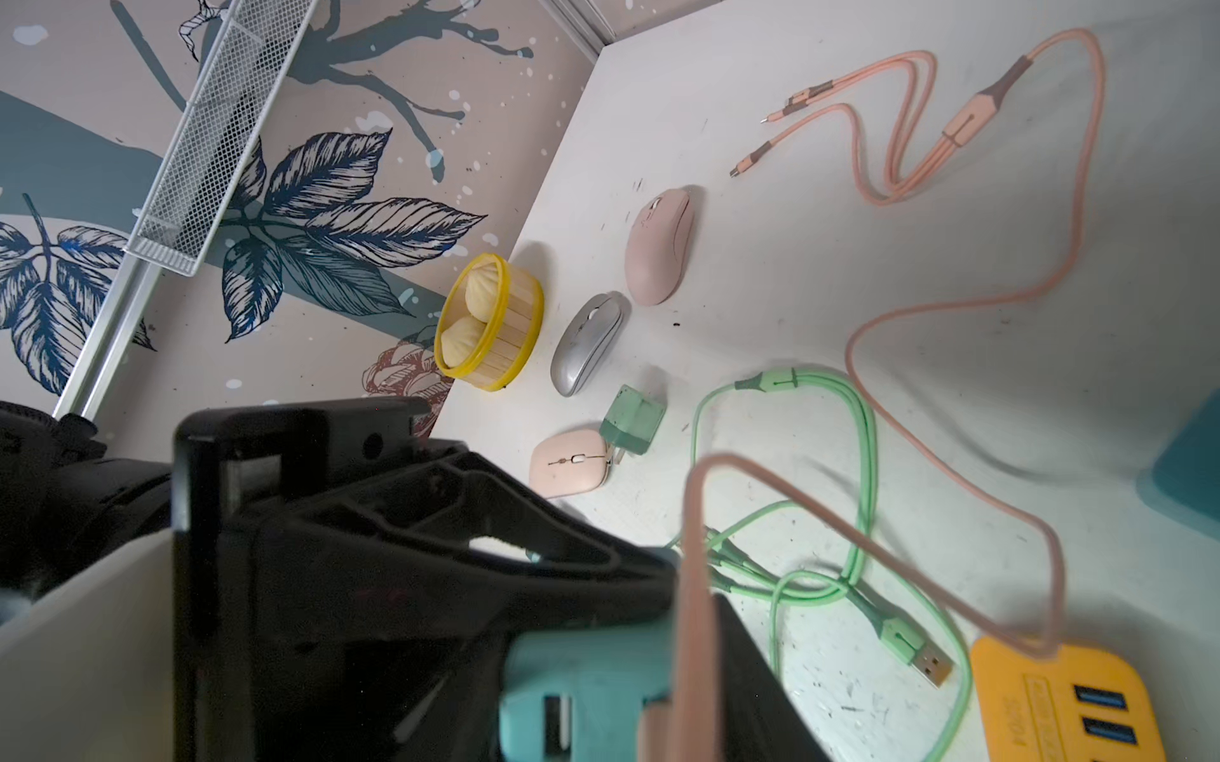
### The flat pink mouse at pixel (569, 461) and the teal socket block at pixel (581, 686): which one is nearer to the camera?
The teal socket block is nearer.

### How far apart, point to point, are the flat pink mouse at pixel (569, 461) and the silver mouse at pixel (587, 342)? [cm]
It's about 11.4cm.

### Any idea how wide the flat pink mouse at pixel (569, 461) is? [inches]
It measures about 2.2in.

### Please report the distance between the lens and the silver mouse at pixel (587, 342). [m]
The camera is 0.439m from the silver mouse at pixel (587, 342).

